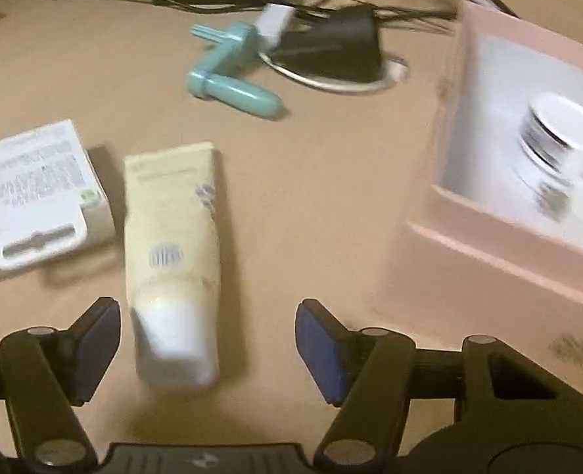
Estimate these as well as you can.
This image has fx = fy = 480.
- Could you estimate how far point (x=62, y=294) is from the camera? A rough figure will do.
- about 19 cm
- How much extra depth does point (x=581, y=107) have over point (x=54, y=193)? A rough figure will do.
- about 7 cm
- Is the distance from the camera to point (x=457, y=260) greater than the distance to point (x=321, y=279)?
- no
